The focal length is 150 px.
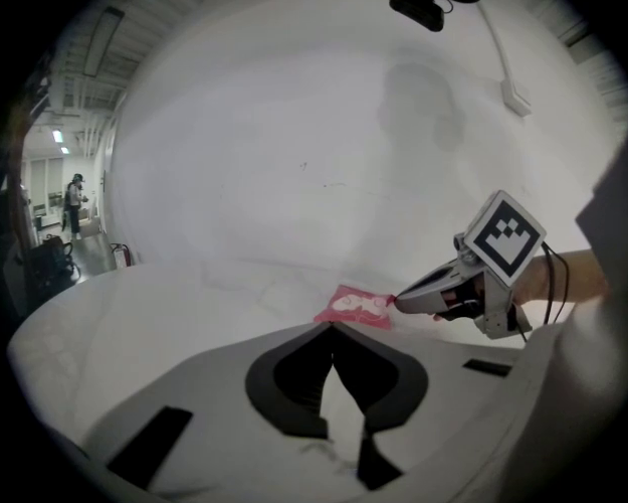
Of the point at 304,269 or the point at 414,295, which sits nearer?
the point at 414,295

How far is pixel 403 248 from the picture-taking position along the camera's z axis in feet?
0.936

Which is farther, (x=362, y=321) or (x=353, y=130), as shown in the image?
(x=353, y=130)

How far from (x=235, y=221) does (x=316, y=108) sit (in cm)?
32.4

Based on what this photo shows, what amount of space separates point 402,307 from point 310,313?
120 millimetres

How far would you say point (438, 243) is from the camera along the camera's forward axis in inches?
10.38

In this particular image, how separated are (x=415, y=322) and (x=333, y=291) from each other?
139 millimetres

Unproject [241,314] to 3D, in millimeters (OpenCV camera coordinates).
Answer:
(-87, 75, 165)

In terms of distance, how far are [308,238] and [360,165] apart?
0.609 ft

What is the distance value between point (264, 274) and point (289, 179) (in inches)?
7.97

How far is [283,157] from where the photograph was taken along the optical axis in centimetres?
29.4

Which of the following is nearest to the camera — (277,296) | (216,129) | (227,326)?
(227,326)

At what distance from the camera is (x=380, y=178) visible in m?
0.264

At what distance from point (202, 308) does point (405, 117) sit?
47.0 centimetres

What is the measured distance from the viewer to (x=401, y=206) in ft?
0.878

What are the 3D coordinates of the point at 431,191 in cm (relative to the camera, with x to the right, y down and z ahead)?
(23.7, -12.1, 24.4)

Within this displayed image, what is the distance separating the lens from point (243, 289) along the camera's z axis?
21.0 cm

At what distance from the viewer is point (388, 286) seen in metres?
0.286

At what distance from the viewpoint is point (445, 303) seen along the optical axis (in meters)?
0.120

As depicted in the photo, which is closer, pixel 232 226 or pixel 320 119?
pixel 320 119

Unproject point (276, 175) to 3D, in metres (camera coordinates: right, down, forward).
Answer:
(-0.083, -0.167, 0.308)

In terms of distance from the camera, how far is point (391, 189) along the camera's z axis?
264 mm

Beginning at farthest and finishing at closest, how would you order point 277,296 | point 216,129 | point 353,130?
point 216,129 > point 353,130 > point 277,296
